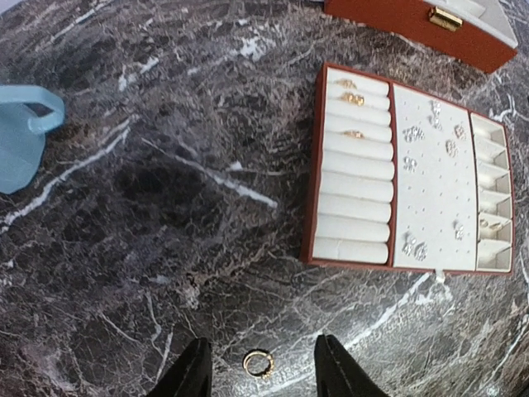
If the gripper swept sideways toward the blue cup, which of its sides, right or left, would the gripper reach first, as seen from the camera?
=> right
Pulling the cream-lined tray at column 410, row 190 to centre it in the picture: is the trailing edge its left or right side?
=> right
